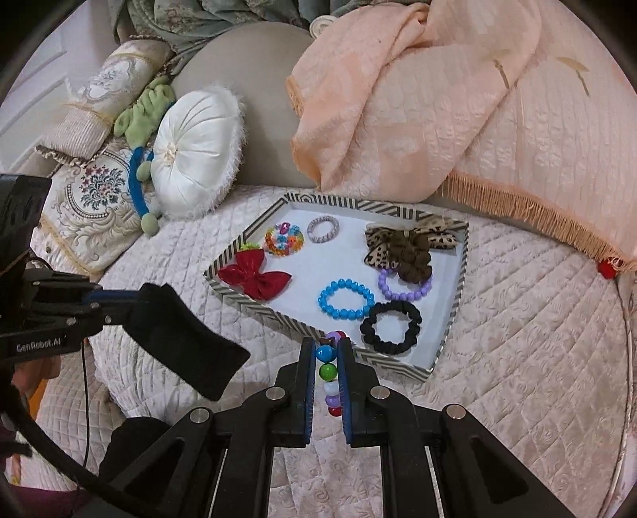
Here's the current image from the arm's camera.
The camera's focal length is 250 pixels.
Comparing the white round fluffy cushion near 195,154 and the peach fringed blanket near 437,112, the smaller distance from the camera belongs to the peach fringed blanket.
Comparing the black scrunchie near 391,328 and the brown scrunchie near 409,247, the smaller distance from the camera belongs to the black scrunchie.
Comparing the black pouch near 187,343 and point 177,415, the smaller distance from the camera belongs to the black pouch near 187,343.
